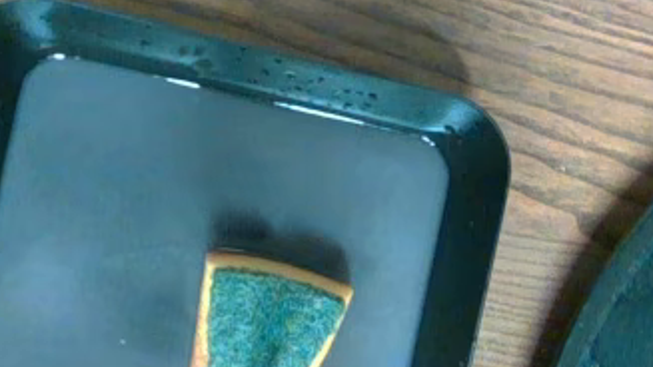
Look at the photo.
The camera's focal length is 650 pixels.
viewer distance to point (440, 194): 26.2 centimeters
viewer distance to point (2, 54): 23.1 centimeters
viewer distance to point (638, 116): 28.2 centimeters
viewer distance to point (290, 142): 25.6 centimeters
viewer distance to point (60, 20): 23.4 centimeters
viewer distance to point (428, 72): 26.9 centimeters
